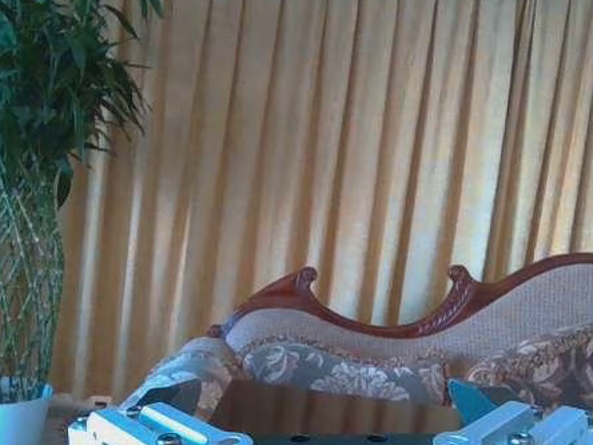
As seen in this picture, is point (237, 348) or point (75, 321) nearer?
point (237, 348)

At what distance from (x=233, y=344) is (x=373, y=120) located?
4.086 ft

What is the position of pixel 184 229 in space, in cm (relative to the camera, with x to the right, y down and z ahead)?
(-52.8, 3.4, 251.4)

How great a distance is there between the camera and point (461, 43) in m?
2.484

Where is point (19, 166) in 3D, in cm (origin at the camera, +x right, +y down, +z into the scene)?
(-93.7, -18.8, 180.3)

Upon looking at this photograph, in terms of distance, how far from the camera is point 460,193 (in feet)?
8.119

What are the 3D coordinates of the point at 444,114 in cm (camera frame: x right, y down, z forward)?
(68.4, -49.7, 247.8)

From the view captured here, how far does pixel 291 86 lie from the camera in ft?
8.210

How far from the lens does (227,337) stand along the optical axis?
6.269 feet

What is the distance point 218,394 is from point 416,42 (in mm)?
1855

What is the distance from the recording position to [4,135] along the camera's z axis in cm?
176.3

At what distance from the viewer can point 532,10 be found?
249.6cm

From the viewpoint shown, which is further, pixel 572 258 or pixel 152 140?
pixel 152 140

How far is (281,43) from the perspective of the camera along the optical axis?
2.506 metres

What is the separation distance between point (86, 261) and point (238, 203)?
77.2 centimetres

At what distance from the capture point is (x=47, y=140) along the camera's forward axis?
5.928 ft

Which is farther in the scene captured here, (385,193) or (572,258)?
(385,193)

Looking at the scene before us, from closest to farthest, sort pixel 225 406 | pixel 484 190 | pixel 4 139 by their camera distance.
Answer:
pixel 225 406 → pixel 4 139 → pixel 484 190

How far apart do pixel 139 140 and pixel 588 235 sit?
2.177 meters

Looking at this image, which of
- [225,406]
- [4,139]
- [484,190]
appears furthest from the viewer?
[484,190]

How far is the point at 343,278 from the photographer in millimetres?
2480

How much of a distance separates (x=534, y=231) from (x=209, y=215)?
1.556 m

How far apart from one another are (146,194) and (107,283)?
0.466 meters
